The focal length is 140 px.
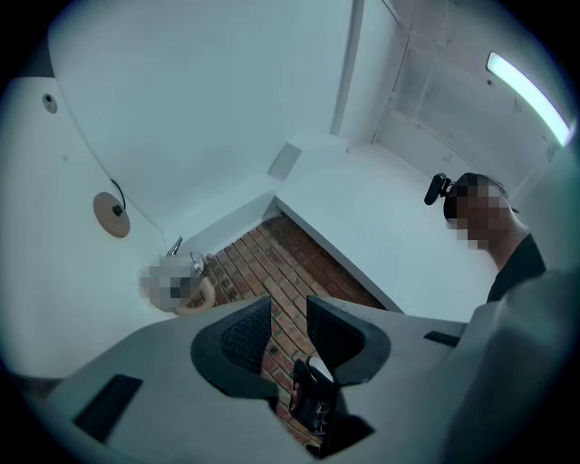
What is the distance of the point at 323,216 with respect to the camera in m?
0.703

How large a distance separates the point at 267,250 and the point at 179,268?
1.513 feet

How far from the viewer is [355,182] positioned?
889 millimetres

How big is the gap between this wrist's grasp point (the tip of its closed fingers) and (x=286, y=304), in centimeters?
56.2

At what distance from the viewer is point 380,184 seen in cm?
91.4

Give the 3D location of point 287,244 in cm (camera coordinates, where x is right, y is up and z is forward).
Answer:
(-0.7, -8.6, 76.4)

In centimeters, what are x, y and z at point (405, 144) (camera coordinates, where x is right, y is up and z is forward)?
(135.3, 98.4, 114.1)

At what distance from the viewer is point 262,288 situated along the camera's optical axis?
0.619 metres

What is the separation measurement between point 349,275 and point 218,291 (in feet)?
2.215

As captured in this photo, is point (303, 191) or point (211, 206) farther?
point (303, 191)

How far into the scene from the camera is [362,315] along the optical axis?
0.226ft

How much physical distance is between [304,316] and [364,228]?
1.761ft

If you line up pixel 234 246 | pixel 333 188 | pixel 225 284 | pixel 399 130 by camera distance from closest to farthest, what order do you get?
1. pixel 225 284
2. pixel 234 246
3. pixel 333 188
4. pixel 399 130

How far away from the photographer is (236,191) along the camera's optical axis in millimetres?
708

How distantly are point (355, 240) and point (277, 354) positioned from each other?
63.5 cm

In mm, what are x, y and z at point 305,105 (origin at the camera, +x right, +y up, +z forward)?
(98, 720, 629)

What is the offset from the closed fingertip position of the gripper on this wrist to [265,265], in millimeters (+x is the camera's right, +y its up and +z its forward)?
(-132, -134, 579)

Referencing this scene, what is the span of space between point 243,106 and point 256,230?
0.642 m

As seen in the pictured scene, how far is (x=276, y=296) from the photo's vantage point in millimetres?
603

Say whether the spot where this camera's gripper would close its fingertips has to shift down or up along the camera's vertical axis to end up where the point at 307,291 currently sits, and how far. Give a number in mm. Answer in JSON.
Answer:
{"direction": "down", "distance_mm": 250}

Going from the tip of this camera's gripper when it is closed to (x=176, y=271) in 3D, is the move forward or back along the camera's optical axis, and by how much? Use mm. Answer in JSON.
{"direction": "forward", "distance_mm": 200}

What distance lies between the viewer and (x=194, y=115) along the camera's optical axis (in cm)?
35.3

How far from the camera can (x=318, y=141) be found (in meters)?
0.784

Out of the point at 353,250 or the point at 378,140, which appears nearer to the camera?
the point at 353,250

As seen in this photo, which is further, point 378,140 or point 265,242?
point 378,140

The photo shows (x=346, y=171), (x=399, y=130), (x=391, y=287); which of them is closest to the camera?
(x=391, y=287)

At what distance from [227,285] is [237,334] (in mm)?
647
